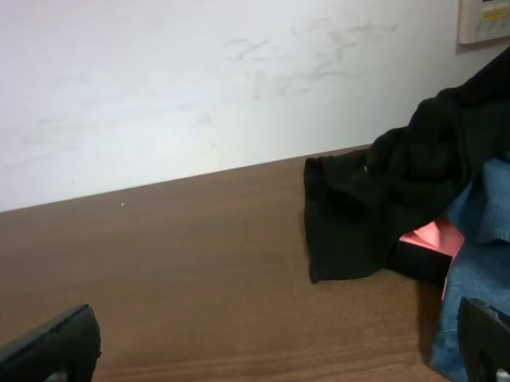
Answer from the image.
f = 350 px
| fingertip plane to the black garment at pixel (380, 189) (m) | 0.25 |
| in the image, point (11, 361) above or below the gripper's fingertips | below |
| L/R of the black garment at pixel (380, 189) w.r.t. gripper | right |
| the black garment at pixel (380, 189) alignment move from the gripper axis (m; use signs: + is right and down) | 0.11, 0.07 |
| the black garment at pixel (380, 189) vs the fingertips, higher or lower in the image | higher |
